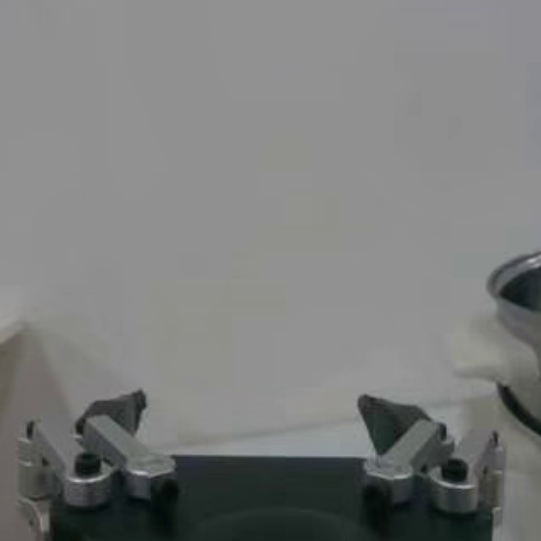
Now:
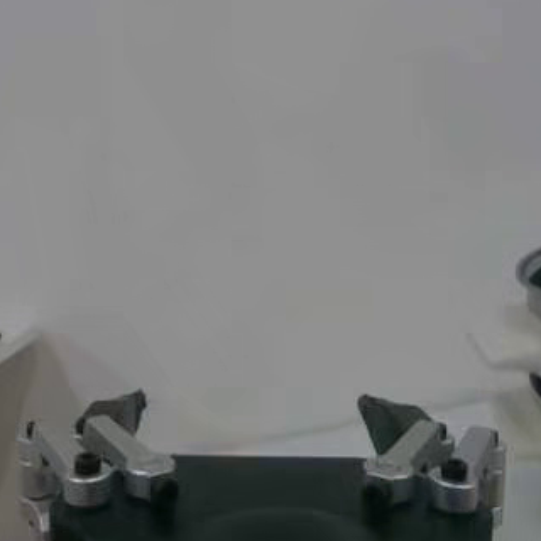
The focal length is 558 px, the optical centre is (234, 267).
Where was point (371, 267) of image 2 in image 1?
[354, 271]
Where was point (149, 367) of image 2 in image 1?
[133, 362]
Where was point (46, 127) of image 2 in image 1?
[37, 121]
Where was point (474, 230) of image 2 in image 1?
[456, 237]
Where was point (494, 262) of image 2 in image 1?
[474, 269]
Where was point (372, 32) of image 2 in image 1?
[363, 39]
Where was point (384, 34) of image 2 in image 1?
[374, 41]
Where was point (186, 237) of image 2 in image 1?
[174, 235]
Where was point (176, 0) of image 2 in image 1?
[170, 0]
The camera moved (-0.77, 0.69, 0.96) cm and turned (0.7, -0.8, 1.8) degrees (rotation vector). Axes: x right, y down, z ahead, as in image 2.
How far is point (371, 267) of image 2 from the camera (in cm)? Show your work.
Same point in image 1: (354, 271)
Lens distortion: small
With the camera's turn undone = (354, 271) rotated by (-0.7, 0.8, -1.8) degrees = (362, 274)
Shift in x = 362 − 371 = -9 px, too small to triangulate
Depth ≈ 65.5 cm
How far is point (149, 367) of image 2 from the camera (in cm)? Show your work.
Same point in image 1: (133, 362)
Lens distortion: small
With the camera's turn undone = (133, 362) rotated by (-0.7, 0.8, -1.8) degrees = (144, 372)
Shift in x = 144 − 149 = -5 px, too small to triangulate
Depth ≈ 70.7 cm
